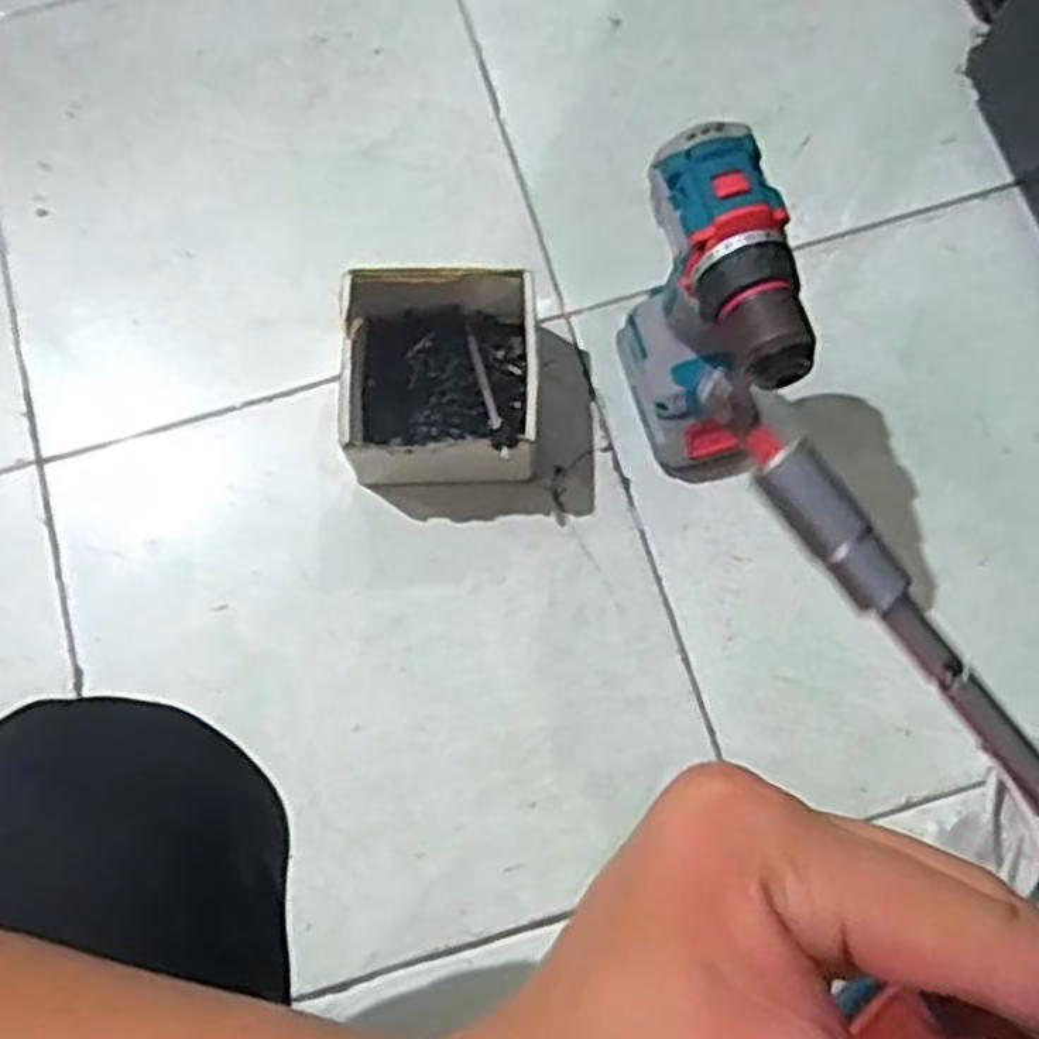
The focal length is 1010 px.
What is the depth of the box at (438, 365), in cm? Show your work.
Endpoints: (438, 269), (438, 484)
True size ~ 15.0 cm
Size in the image = 484 - 269 = 215 px
Depth = focal length * true size / size in the image = 1010 * 15.0 / 215 = 70.5 cm
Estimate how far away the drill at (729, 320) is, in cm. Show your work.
Endpoints: (668, 141), (736, 464)
True size ~ 20.2 cm
Size in the image = sqrt((736 - 668)**2 + (464 - 141)**2) = 330 px
Depth = focal length * true size / size in the image = 1010 * 20.2 / 330 = 61.8 cm
